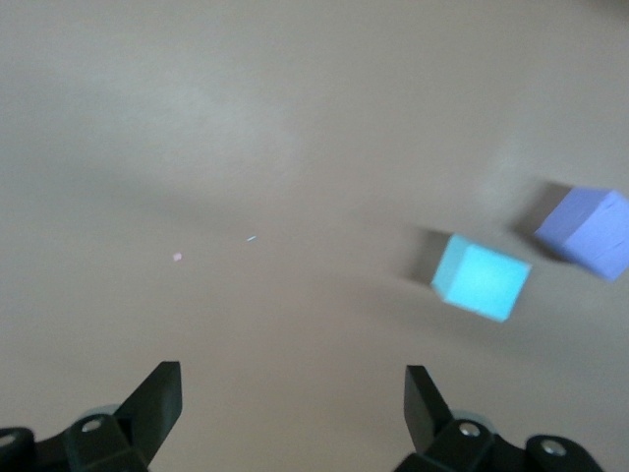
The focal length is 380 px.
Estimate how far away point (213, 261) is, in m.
0.430
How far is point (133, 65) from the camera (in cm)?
39.4
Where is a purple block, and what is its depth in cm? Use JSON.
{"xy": [586, 230], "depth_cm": 34.6}
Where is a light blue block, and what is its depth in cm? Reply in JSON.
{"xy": [477, 279], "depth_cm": 35.9}
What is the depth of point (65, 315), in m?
0.452
